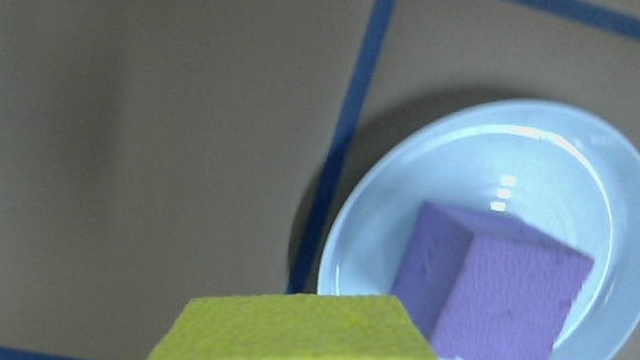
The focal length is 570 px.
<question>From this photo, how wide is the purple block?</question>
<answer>8.1 centimeters</answer>
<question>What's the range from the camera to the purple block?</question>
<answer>24.9 centimeters</answer>
